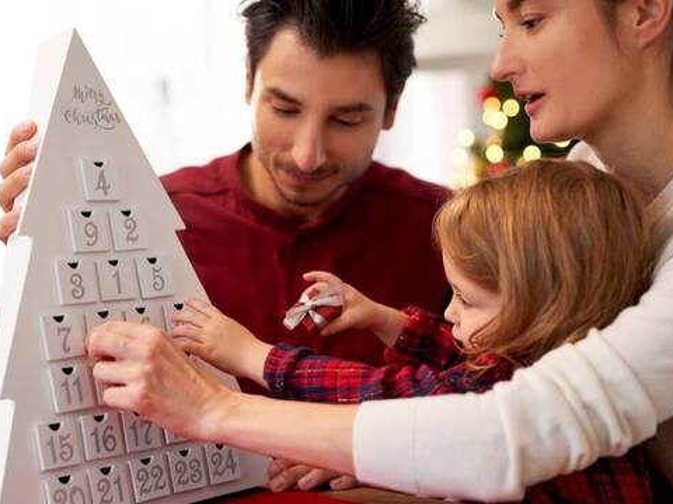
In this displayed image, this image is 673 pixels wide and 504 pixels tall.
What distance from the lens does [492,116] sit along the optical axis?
3380 millimetres

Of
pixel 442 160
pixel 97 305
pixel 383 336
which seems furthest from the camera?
pixel 442 160

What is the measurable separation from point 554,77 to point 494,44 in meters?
3.12

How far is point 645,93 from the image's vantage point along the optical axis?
43.2 inches

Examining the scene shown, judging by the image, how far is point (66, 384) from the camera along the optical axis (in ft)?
3.29

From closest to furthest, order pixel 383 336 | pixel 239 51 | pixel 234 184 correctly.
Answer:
pixel 383 336, pixel 234 184, pixel 239 51

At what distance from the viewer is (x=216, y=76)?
9.95ft

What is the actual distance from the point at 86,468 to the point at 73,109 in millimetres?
405

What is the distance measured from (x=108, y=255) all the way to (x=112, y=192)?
75 millimetres

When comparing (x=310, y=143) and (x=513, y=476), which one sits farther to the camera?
(x=310, y=143)

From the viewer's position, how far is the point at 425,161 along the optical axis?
3.84 m

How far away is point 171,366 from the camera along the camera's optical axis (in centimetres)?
97

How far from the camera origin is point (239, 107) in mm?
3056

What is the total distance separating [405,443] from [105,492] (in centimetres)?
36

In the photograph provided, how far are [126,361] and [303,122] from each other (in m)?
0.63

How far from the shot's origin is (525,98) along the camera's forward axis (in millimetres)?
1150

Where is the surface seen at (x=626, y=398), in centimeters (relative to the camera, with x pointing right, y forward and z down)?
(27, 85, 13)

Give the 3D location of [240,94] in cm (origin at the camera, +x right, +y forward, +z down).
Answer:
(-31, 305, -52)

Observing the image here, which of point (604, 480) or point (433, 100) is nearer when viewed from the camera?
point (604, 480)

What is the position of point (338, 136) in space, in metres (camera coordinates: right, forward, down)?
(0.00, 1.54, -0.19)

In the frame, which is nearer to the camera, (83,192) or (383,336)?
(83,192)

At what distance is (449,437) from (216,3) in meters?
2.47

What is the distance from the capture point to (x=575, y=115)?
1.09 metres
